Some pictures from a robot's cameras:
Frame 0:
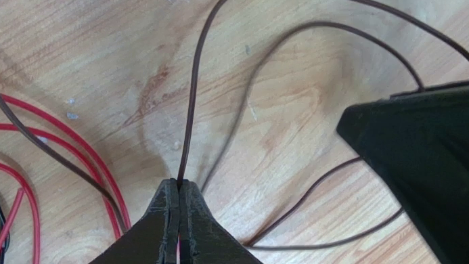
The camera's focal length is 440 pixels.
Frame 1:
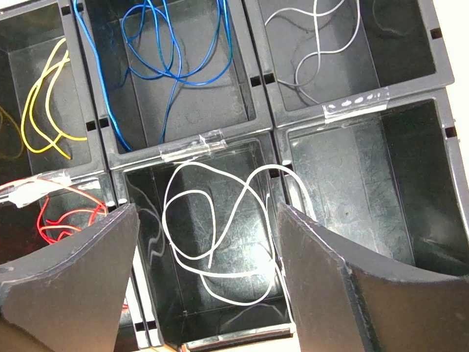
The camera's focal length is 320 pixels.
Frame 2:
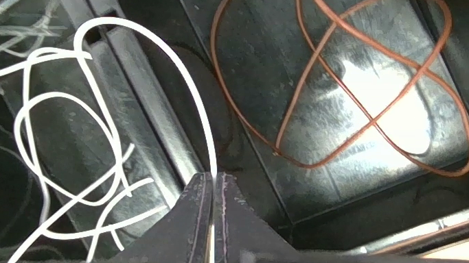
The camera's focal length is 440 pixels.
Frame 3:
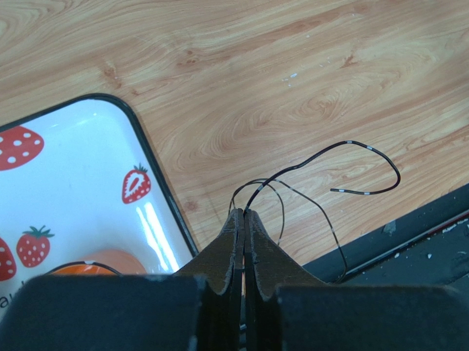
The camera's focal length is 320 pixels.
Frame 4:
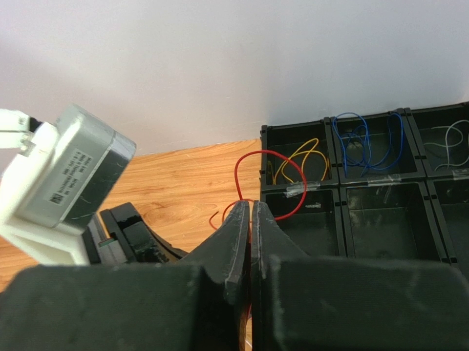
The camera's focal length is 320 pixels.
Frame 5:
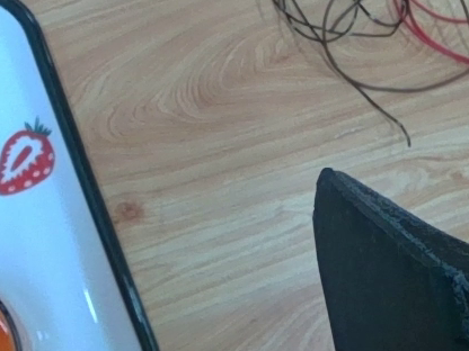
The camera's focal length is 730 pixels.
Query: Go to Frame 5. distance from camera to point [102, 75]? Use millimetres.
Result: Around 412 mm
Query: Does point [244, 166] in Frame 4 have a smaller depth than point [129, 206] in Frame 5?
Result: Nope
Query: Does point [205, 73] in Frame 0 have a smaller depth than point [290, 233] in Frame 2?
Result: Yep
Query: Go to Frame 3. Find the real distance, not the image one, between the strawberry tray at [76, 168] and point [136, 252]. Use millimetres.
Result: Around 110 mm
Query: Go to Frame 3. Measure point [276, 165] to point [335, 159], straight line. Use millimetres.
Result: Around 73 mm
